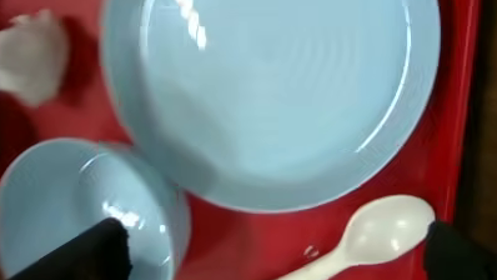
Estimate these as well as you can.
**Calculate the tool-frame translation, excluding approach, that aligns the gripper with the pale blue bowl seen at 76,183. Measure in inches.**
5 left / 4 down

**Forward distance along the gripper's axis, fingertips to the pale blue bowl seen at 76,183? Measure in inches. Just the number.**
6

